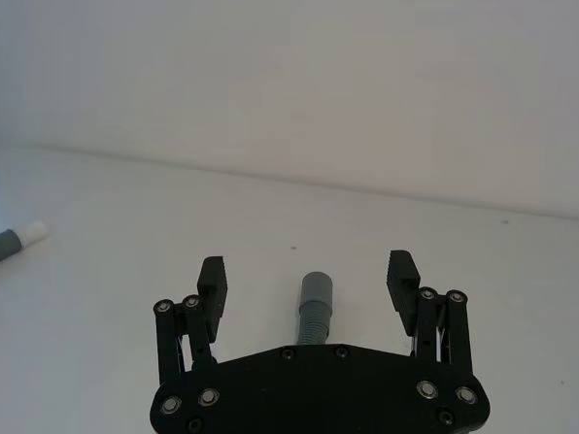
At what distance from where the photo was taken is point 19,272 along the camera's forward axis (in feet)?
1.22

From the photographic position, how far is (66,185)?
1.735 feet

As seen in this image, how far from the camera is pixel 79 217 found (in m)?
0.46

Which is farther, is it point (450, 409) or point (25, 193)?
point (25, 193)

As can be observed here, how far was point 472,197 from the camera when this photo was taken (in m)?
0.51

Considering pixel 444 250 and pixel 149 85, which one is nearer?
pixel 444 250

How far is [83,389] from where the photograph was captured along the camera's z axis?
0.865 feet

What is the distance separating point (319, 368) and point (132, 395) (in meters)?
0.20

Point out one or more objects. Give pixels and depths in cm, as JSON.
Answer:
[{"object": "smooth grey cuff", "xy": [317, 286], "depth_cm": 33.3}]

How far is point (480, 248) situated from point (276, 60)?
32.9 centimetres

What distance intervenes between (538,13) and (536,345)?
32.2cm

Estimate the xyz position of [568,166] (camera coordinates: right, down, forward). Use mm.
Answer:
(339, -61, 455)

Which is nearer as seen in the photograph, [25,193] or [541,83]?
[541,83]

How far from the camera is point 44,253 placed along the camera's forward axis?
39.9cm

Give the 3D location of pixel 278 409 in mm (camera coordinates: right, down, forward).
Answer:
(-3, 51, 101)

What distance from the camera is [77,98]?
0.58m

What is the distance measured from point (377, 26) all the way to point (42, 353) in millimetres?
442

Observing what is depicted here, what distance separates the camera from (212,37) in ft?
1.56
